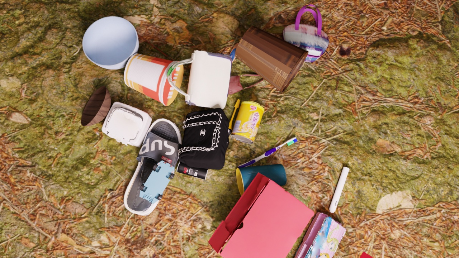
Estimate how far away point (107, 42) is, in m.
0.877
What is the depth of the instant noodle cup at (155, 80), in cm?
89.1
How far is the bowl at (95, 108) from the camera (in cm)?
88.0
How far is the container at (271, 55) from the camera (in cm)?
91.9
